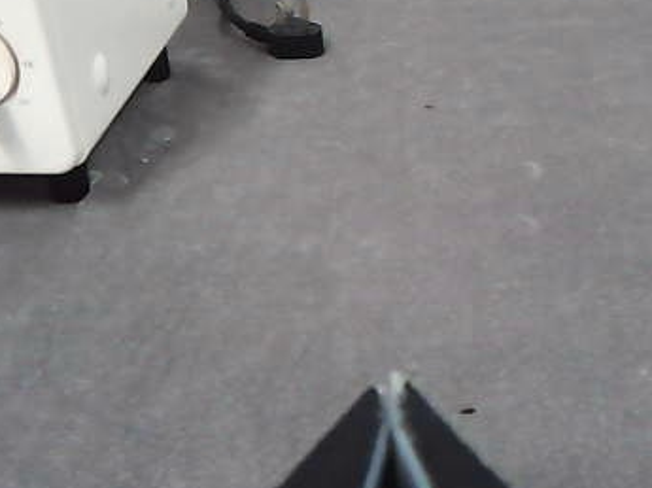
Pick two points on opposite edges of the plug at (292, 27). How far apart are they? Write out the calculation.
True span ~ 3.4 cm
Edges: (269, 27), (320, 27)
Span in the image = 320 - 269 = 51 px
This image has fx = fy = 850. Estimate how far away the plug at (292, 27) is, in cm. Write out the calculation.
Distance = focal length * true span / span in the image = 850 * 3.4 / 51 = 56.7 cm
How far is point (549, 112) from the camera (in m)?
0.484
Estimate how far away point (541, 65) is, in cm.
54.0
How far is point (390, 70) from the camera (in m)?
0.537
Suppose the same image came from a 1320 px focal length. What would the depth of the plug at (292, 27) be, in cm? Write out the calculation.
Distance = focal length * true span / span in the image = 1320 * 3.4 / 51 = 88.0 cm
